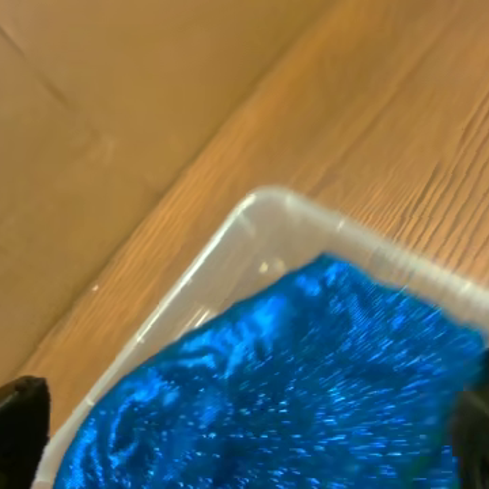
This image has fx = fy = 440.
Is the blue cloth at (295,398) sitting left or right of the fingertips? Tell me briefly.
=> Right, as far as I can tell.
Tell me the along-axis distance from the gripper's tips to the blue cloth. (Unit: centimeters) Tell me briefly.
=> 9.1 centimetres forward.
